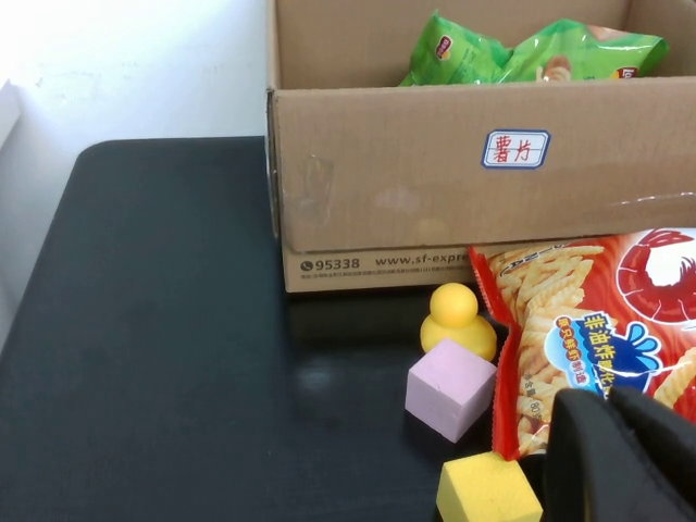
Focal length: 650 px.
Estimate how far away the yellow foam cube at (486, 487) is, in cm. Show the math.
Physical size ≈ 4.5 cm
Endpoints: (438, 487), (531, 487)
Size in pixels = 531 - 438 = 93 px
Depth = focal length * physical size / size in pixels = 650 * 4.5 / 93 = 31.5 cm
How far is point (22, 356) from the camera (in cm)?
42.0
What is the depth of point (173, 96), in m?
0.62
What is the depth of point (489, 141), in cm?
38.3
